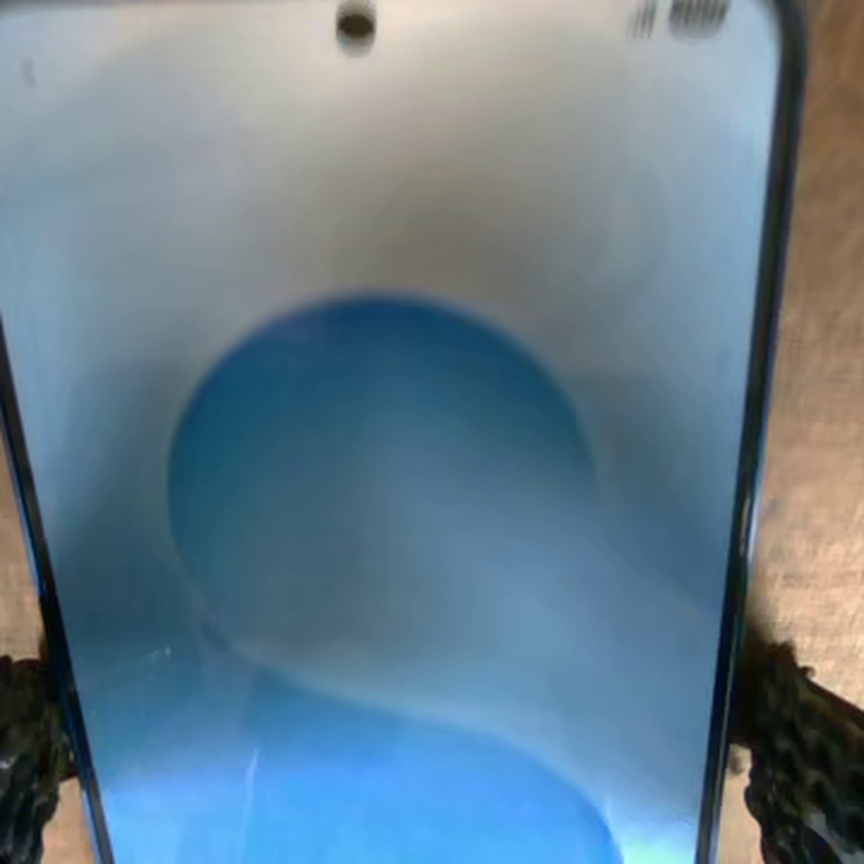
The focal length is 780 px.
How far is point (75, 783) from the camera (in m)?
0.10
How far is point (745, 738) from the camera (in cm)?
9.5
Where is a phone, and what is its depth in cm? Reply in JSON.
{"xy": [370, 231], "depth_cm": 7.3}
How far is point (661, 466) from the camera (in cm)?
8.1
